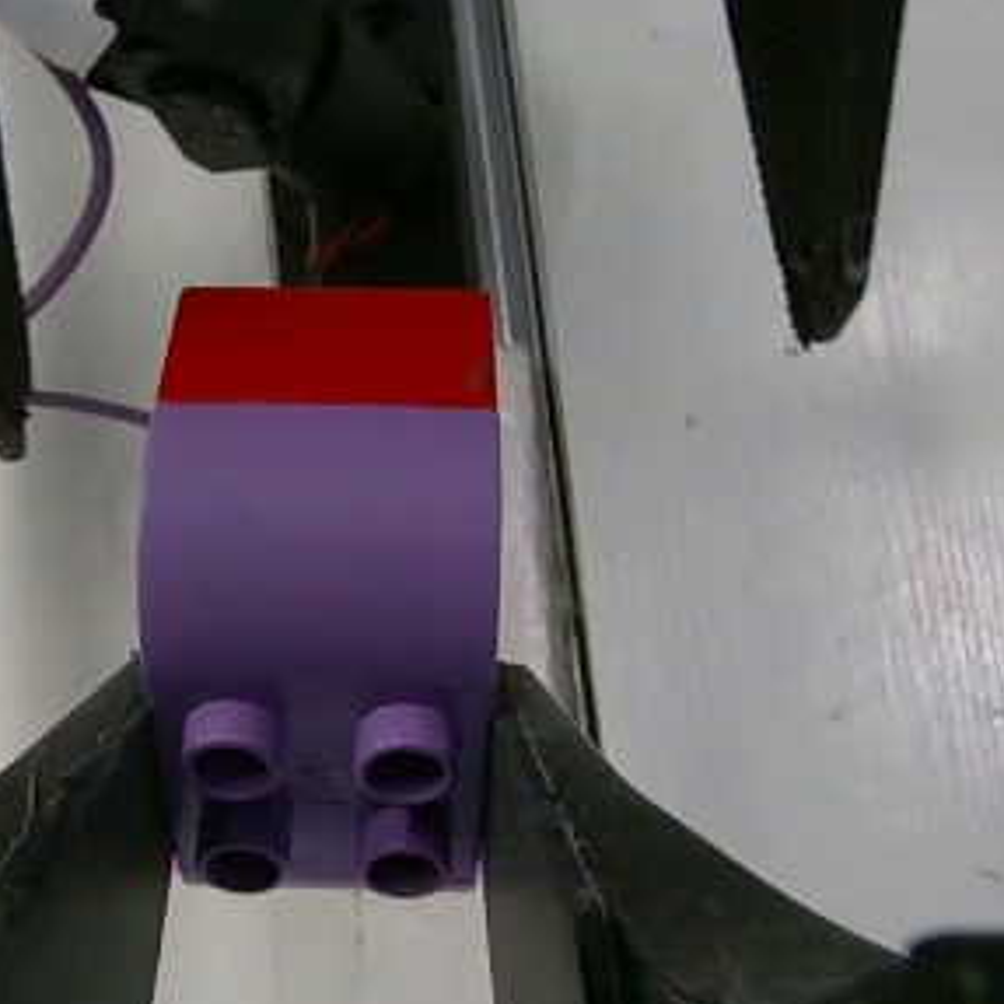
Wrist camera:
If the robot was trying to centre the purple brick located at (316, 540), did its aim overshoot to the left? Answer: No.
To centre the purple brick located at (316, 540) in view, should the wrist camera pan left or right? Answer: Left.
